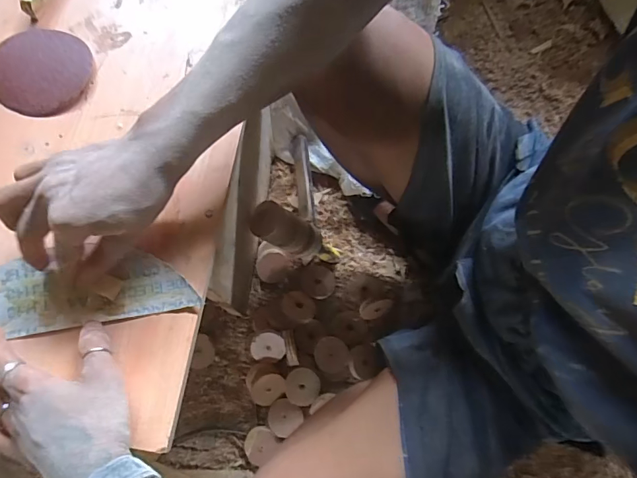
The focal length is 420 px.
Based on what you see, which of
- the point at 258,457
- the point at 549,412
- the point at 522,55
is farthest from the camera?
the point at 522,55

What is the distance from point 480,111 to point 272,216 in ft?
0.879

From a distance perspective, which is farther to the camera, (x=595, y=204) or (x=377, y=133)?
(x=377, y=133)

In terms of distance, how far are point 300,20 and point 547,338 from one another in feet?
0.974

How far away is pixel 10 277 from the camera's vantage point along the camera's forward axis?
34.2 cm

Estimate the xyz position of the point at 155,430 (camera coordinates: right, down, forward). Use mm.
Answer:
(-129, 151, 322)

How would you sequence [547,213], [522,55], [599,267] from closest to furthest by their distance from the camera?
[599,267] < [547,213] < [522,55]

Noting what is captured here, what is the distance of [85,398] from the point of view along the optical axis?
27.5cm

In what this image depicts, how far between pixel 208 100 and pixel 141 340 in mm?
201

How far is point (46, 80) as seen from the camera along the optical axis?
15.42 inches

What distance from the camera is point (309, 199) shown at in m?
0.645

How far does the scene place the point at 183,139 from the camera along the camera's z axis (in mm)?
297

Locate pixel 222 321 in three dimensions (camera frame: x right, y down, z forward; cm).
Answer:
(-15.0, 12.8, 64.0)

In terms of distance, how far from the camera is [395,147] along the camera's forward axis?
431mm

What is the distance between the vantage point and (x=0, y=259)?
1.135 feet

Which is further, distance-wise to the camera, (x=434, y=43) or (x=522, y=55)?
(x=522, y=55)

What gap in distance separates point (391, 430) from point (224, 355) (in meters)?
0.314

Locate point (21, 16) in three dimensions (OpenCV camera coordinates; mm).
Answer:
(-311, -232, 419)

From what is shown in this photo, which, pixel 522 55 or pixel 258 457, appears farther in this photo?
pixel 522 55

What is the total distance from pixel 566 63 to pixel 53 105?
87.1 cm

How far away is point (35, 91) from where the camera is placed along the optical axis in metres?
0.390

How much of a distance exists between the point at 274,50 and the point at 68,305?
26.4 centimetres

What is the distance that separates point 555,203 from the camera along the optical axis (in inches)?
12.21
